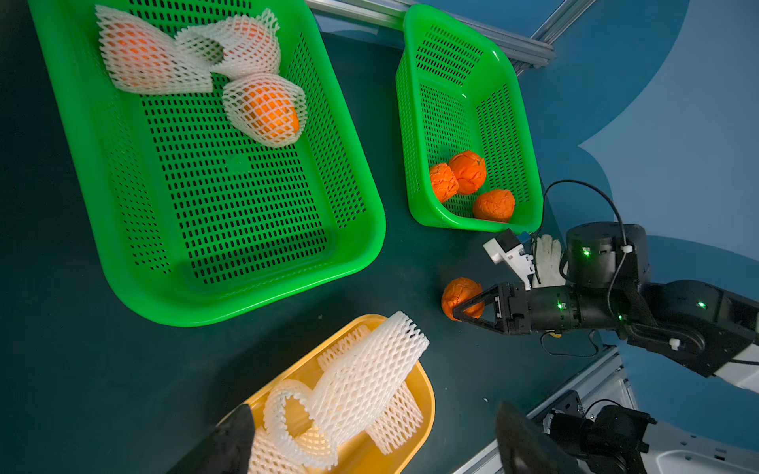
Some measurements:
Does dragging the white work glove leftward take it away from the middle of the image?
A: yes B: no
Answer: B: no
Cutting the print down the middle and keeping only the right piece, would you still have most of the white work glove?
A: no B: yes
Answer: B: yes
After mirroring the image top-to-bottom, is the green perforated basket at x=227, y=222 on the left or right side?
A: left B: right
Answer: A: left
